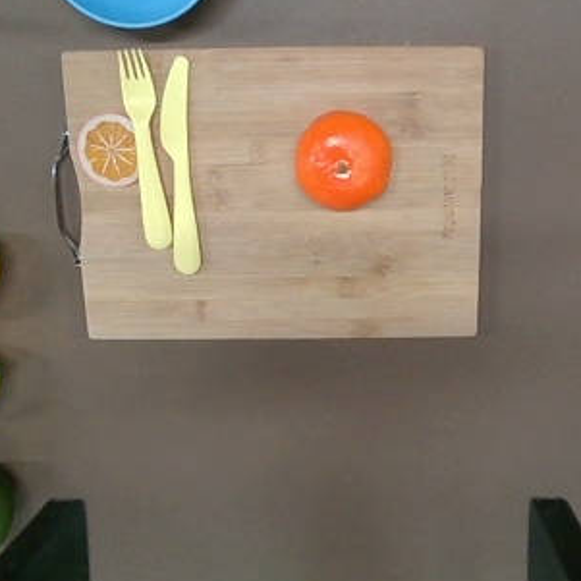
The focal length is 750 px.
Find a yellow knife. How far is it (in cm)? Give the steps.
Location: (172, 126)
Opposite edges: (172, 65), (186, 273)
Span in the image = √((186 - 172)² + (273 - 65)²) = 208 px
True span ≈ 16.8 cm
Depth = focal length · true span / span in the image = 750 · 16.8 / 208 = 60.6 cm
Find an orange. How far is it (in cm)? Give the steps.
Location: (344, 155)
Opposite edges: (343, 110), (343, 209)
Span in the image = 209 - 110 = 99 px
True span ≈ 7.3 cm
Depth = focal length · true span / span in the image = 750 · 7.3 / 99 = 55.3 cm
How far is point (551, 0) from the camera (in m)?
0.588
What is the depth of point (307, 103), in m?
0.591
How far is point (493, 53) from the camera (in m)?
0.597
